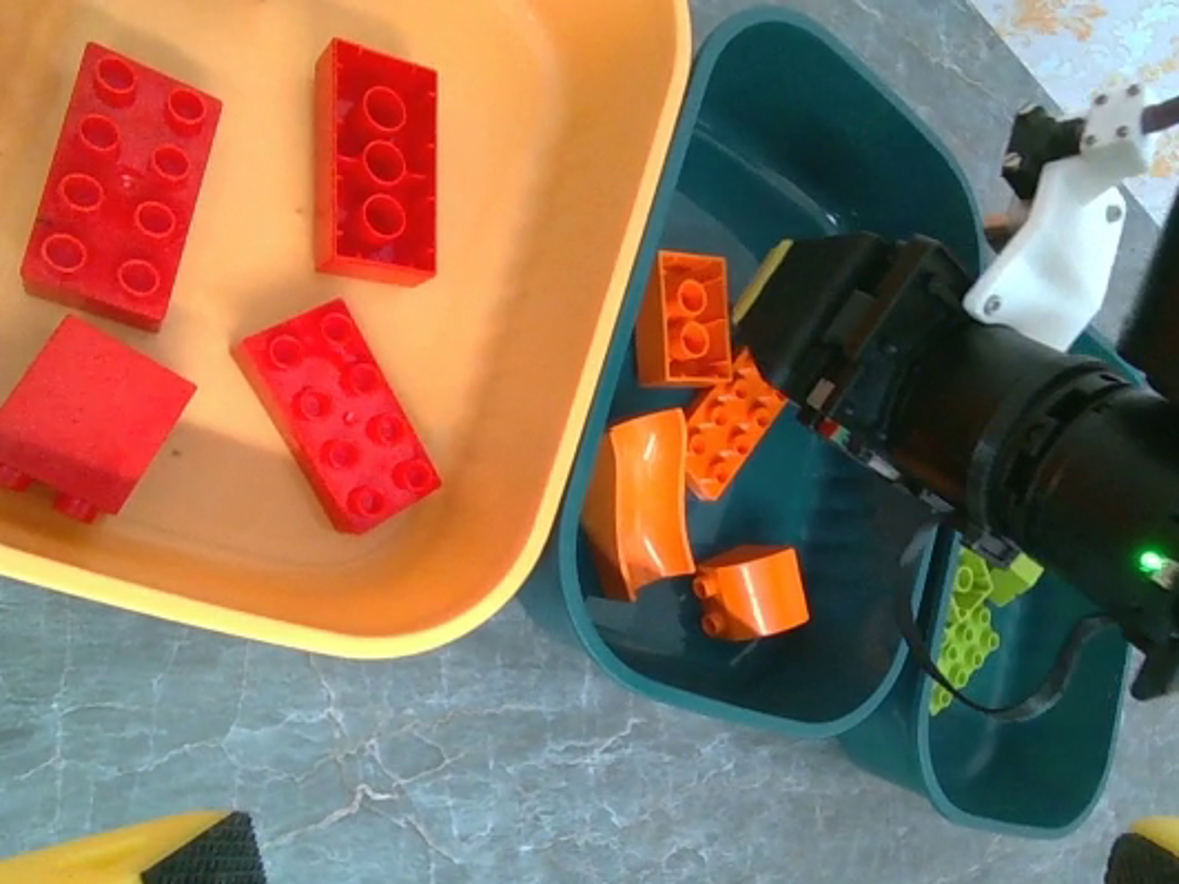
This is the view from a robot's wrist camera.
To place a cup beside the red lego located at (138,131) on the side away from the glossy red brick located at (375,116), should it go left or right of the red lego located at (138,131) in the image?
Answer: left
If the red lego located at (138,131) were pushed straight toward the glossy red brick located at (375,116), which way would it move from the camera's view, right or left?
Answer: right
